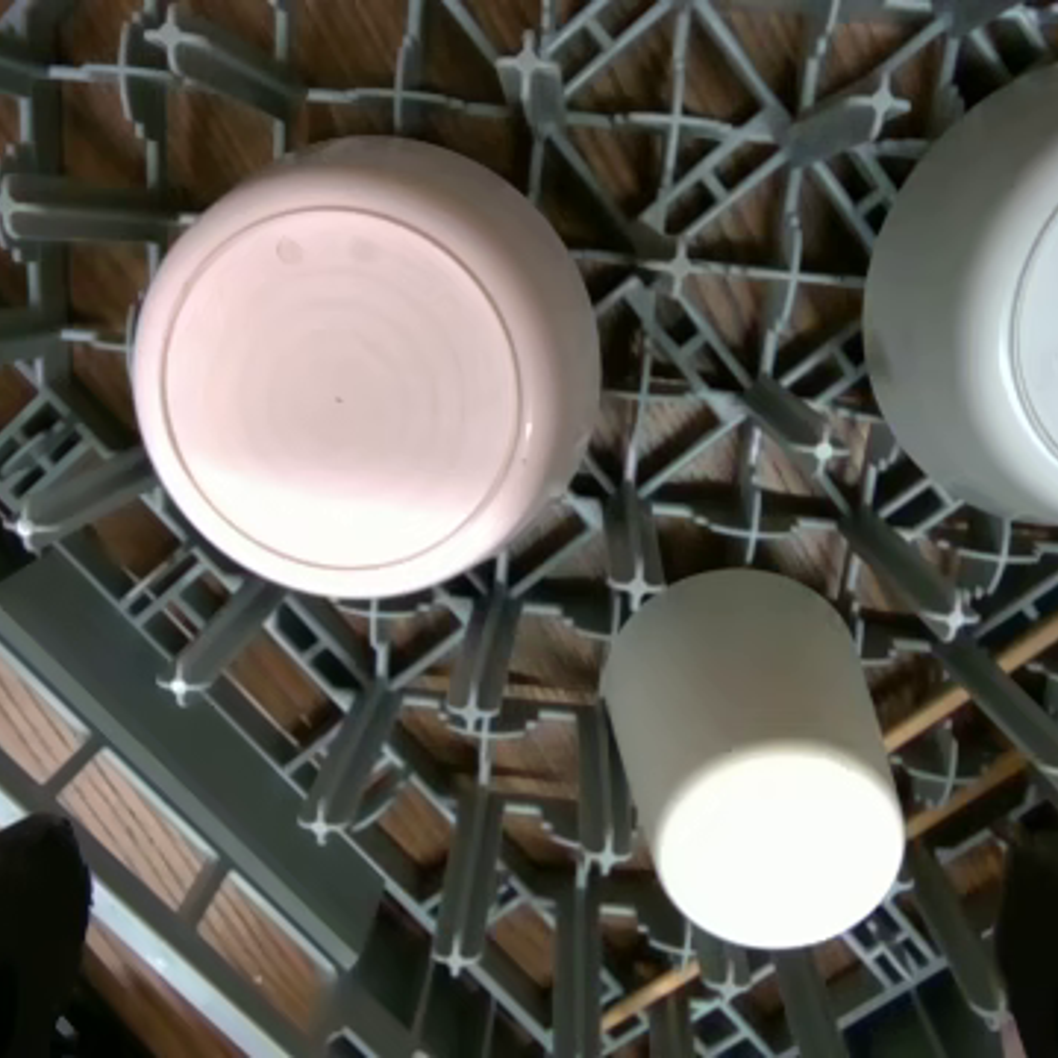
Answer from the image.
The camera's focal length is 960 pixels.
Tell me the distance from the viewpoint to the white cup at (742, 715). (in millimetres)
216mm

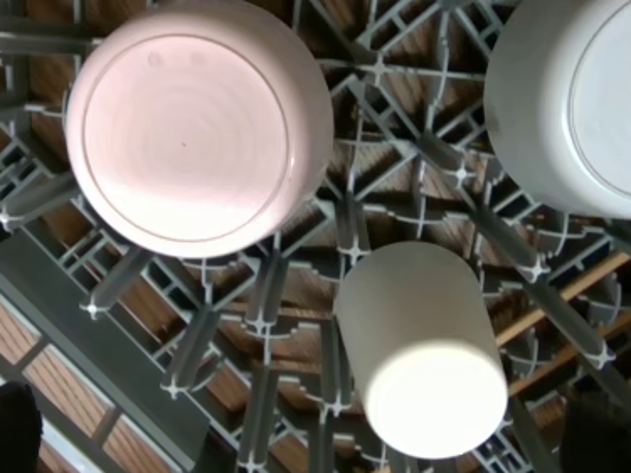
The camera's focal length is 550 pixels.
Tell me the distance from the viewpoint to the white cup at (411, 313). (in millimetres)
225mm

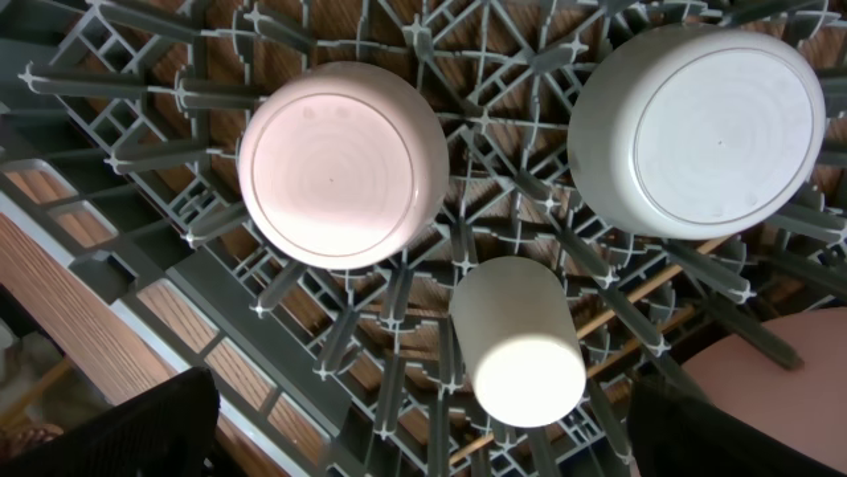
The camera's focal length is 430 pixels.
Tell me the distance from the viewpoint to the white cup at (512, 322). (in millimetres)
216mm

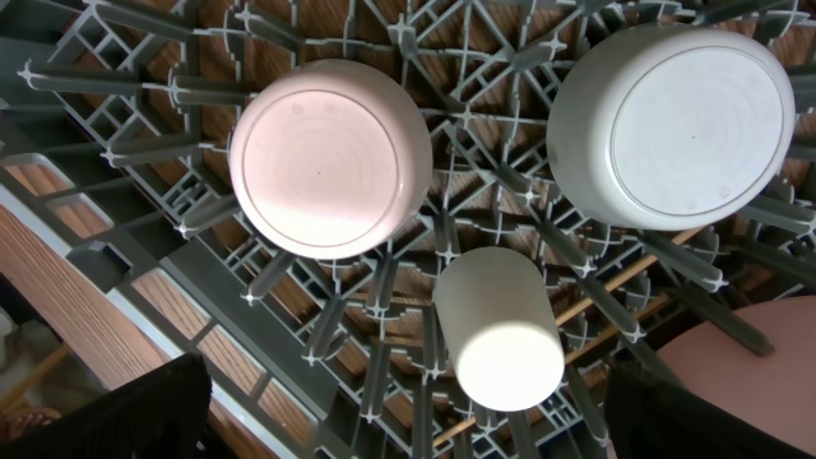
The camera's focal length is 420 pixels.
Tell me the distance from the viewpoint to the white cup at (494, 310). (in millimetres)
218mm

